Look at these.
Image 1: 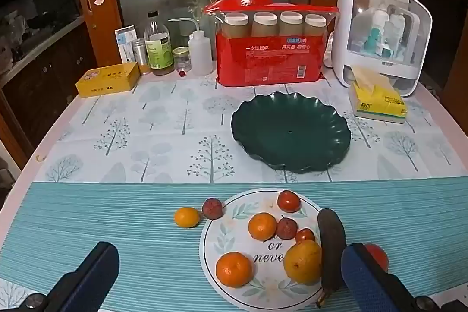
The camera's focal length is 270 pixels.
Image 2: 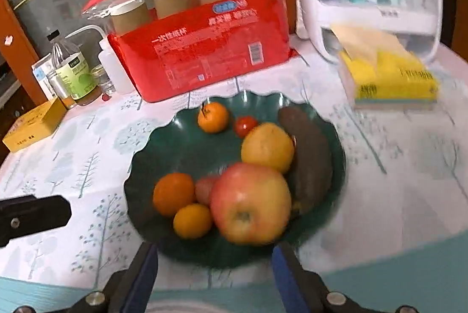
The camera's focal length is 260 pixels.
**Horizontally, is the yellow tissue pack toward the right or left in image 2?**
left

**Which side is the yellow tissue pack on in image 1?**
right

